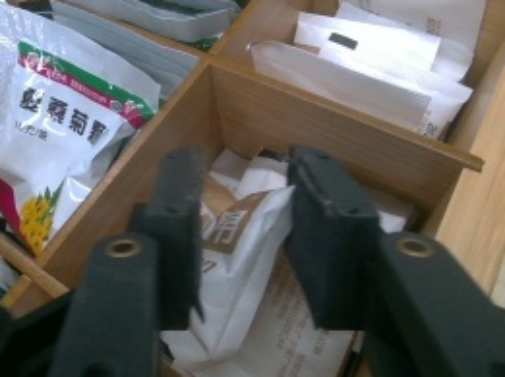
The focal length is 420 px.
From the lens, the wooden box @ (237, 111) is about 12.7cm away.
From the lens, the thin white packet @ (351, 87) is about 10.5cm away.
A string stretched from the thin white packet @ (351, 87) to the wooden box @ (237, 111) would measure 3.5cm.
